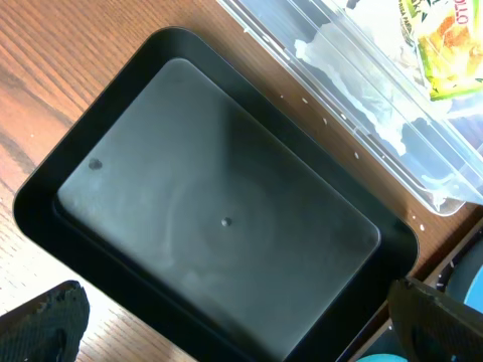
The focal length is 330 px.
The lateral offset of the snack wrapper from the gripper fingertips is 15.7 centimetres to the right.
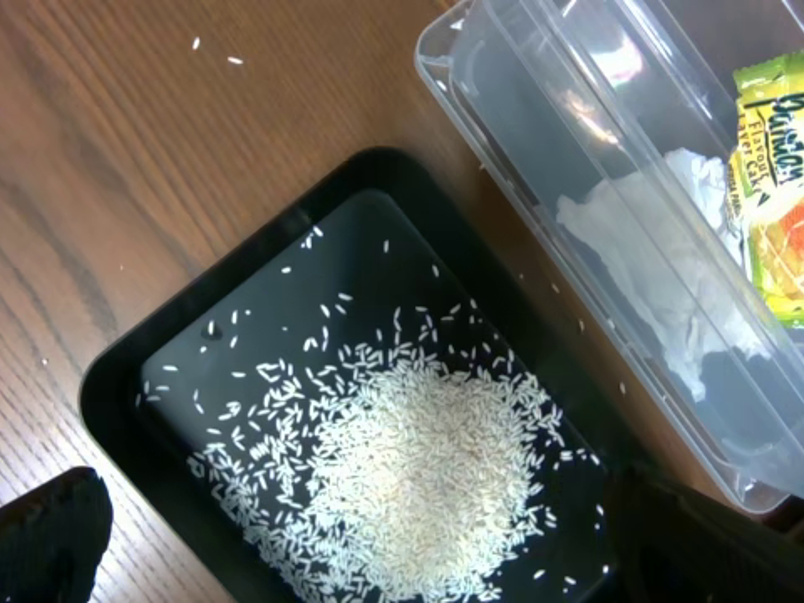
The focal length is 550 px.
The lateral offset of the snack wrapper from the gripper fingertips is 21.2 centimetres to the right.
